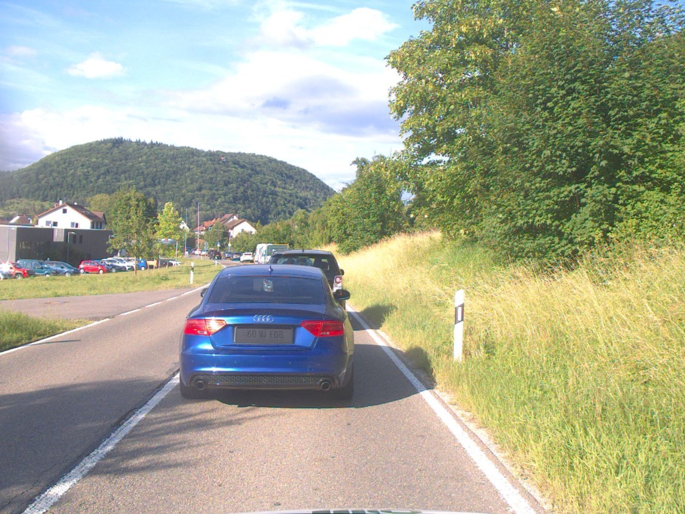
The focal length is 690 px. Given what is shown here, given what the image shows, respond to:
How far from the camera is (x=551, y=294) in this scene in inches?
445

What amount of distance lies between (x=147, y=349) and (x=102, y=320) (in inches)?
237

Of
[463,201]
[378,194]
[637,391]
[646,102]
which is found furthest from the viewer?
[378,194]

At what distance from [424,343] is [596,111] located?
9.13m

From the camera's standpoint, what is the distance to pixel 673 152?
15.6m

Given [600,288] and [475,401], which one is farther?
[600,288]

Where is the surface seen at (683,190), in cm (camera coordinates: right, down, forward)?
(773, -144, 1584)

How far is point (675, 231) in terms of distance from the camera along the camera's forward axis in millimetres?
14838

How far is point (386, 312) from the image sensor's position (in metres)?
16.2

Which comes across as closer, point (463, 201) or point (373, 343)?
point (373, 343)

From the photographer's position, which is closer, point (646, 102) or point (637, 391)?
point (637, 391)

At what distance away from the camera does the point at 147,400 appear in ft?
23.1

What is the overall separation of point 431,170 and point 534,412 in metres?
18.0

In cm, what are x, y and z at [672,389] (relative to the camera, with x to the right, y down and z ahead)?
(306, 117, 647)

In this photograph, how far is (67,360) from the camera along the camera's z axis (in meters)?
9.60

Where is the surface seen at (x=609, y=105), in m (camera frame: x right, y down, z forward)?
(6.23, -3.38, 16.26)

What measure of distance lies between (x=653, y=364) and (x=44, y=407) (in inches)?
238

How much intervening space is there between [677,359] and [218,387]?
4.33 m

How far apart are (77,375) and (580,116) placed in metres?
12.2

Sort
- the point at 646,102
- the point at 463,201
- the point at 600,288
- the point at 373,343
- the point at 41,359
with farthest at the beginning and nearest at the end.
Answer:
the point at 463,201 > the point at 646,102 > the point at 373,343 > the point at 600,288 > the point at 41,359

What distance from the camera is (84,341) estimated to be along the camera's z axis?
38.7 ft

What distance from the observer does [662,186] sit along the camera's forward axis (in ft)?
56.5

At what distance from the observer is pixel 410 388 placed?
812 centimetres
